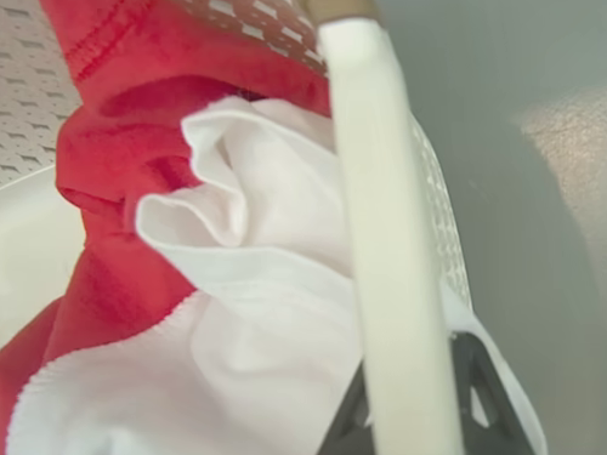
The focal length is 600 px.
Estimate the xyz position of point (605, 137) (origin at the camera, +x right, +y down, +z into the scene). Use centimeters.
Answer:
(10.6, -3.4, 20.3)

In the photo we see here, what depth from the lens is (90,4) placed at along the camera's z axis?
16.8 centimetres

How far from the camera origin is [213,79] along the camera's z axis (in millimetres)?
171

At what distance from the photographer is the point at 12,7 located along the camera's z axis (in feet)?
0.638

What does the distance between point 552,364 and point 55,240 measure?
0.701 feet

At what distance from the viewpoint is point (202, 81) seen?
0.172 metres

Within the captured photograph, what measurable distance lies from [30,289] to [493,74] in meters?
0.212

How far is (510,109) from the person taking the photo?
22.0cm

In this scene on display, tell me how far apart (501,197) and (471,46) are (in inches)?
2.21

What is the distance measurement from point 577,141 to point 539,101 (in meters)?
0.020

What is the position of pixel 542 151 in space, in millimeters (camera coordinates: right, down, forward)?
(86, -30, 214)

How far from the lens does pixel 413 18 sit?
23.9cm

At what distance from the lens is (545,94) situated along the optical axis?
21.4cm

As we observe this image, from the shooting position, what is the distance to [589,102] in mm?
206

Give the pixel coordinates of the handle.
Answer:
(380,170)
